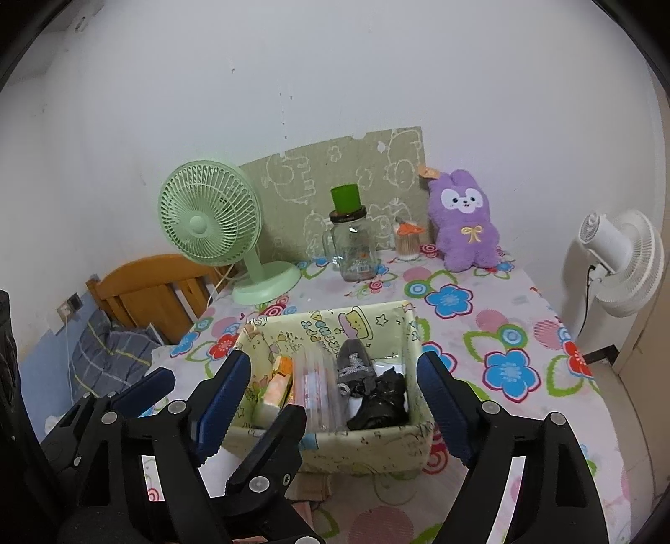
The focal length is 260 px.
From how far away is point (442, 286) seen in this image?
1.426 feet

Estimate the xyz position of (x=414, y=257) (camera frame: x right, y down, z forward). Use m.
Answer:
(0.177, -0.064, 0.540)

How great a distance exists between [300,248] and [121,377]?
0.797 m

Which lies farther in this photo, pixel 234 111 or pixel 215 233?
pixel 234 111

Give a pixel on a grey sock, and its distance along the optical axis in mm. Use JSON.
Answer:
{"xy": [356, 364], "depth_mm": 253}

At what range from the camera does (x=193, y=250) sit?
17.16 inches

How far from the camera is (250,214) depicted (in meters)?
0.422

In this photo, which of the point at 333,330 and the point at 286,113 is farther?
the point at 286,113

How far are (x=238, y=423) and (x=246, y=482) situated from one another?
18.6 centimetres

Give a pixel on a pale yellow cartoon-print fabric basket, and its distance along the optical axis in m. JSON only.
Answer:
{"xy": [369, 444], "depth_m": 0.152}

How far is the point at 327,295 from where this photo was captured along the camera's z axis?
50.0 cm

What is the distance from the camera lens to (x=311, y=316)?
288mm

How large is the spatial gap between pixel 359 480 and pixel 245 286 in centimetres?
48.0

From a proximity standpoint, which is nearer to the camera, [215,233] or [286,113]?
[215,233]

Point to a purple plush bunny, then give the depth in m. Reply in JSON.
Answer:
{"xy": [465, 221], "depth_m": 0.434}

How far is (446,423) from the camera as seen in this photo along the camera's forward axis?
7.9cm

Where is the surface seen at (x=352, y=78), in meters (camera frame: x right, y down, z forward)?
(0.043, -0.446, 0.417)

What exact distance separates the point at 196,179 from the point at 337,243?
0.936ft

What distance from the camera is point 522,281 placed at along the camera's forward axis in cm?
38.0

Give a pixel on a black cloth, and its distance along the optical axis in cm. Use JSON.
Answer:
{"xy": [381, 401], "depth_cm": 21.6}

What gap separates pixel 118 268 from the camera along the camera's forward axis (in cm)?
78.7
